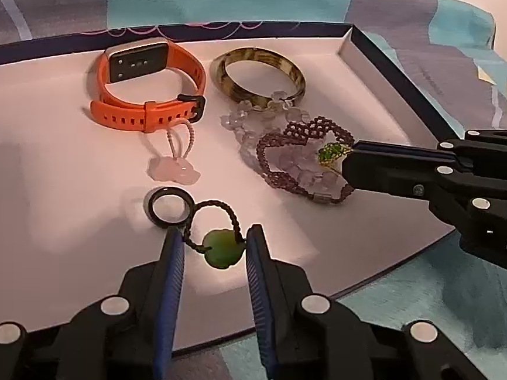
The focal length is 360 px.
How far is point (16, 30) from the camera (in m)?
0.258
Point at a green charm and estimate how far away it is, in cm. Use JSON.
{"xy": [223, 250], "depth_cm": 12.4}
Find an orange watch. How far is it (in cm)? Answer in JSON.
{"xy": [122, 62], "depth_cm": 21.3}
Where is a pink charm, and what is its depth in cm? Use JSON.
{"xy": [174, 168], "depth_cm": 18.4}
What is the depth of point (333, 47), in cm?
28.9
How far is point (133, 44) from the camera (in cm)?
21.3
